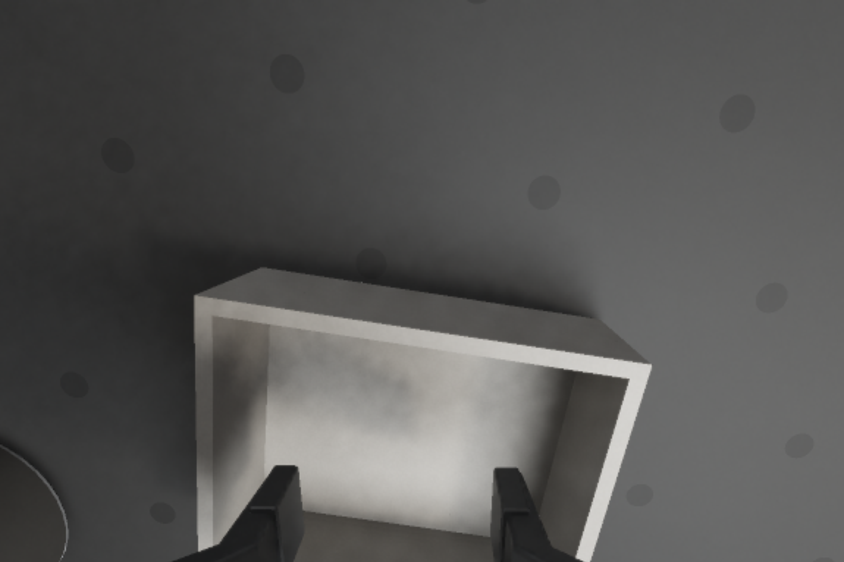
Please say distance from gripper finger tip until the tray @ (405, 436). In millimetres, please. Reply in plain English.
The distance from the fingertips to the tray @ (405, 436) is 37 mm.
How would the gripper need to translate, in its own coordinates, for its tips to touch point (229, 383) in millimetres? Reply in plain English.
The fingertips will meet point (229, 383) after a gripper-frame move of 43 mm to the left, 28 mm up and 11 mm forward.
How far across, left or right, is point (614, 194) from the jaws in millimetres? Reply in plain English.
The left/right gap between the gripper fingers and point (614, 194) measures 60 mm to the right.
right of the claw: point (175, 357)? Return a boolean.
False
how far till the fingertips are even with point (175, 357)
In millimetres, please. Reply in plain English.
Measured along the approach axis, the fingertips are short of point (175, 357) by 42 mm.
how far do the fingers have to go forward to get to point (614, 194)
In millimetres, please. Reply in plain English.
The approach-axis offset between the TCP and point (614, 194) is 39 mm.
